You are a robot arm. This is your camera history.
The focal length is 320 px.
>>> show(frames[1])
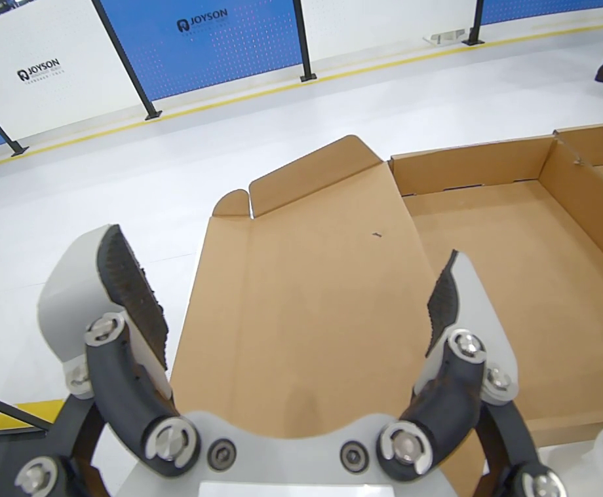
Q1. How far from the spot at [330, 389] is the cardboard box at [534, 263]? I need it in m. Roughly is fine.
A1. 0.3

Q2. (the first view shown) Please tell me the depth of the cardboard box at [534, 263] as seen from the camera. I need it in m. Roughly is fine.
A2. 0.3

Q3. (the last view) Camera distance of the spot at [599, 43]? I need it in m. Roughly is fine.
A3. 2.2

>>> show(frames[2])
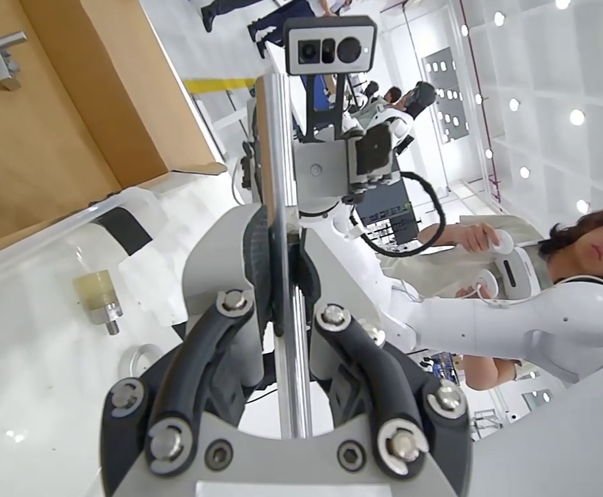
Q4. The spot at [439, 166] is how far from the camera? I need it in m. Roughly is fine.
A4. 6.0

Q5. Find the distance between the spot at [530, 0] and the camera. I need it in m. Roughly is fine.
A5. 3.7

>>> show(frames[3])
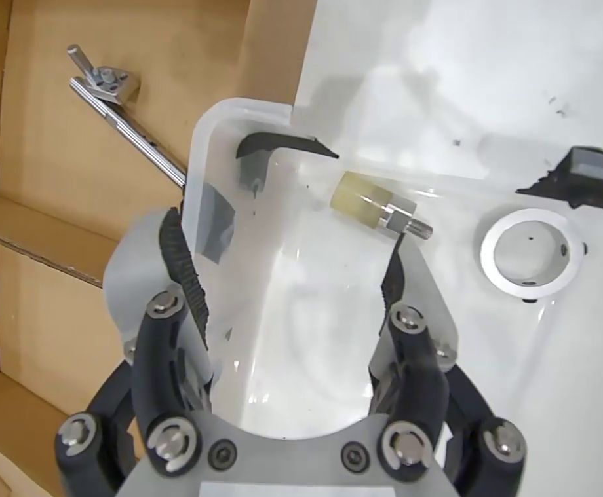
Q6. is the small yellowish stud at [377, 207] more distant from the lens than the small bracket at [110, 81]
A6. nope

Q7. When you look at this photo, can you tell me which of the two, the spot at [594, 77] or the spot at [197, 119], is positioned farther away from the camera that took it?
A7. spot at [197, 119]

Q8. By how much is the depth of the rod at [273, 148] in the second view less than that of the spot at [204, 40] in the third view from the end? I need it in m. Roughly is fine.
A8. 1.9

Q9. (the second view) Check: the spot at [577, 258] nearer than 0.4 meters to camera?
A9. nope

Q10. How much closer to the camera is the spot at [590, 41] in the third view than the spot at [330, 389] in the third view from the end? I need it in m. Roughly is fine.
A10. 0.1

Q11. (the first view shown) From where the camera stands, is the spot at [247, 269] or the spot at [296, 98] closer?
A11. spot at [247, 269]

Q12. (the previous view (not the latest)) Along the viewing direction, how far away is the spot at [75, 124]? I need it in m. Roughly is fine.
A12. 0.3

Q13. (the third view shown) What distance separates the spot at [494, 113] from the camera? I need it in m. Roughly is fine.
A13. 0.2

